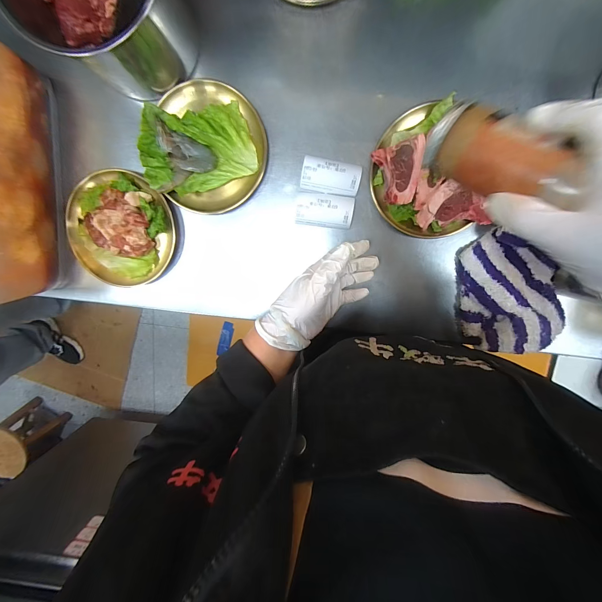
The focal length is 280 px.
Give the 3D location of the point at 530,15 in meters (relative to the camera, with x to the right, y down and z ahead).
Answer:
(0.284, -0.354, 0.345)

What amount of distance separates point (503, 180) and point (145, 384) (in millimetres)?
1558

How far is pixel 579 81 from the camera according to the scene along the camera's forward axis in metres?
0.349

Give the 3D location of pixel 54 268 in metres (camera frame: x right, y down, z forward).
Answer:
(-0.378, -0.050, 0.428)

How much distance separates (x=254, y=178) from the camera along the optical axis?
39.0cm

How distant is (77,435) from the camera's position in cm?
127.3

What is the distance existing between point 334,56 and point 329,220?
0.679 feet

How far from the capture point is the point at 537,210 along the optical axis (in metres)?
0.194

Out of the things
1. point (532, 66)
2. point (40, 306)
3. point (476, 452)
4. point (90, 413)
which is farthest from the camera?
point (90, 413)

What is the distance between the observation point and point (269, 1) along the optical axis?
0.361 metres

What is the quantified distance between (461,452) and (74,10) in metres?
0.529

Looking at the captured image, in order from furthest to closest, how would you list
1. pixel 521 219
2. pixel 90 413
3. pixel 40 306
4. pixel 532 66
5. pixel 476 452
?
pixel 90 413
pixel 40 306
pixel 532 66
pixel 521 219
pixel 476 452

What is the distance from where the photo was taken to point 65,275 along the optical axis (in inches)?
17.58

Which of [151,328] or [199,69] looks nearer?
[199,69]

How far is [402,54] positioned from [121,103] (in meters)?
0.392

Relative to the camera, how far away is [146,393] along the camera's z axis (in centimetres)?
137.7

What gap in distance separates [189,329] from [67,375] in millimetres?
613

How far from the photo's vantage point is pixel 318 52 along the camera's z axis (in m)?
0.361

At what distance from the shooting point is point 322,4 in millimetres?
351

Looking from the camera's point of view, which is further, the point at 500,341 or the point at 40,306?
the point at 40,306

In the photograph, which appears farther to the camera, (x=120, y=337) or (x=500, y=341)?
(x=120, y=337)

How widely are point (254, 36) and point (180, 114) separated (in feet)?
0.459

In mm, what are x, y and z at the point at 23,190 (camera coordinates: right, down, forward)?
(-359, -143, 361)
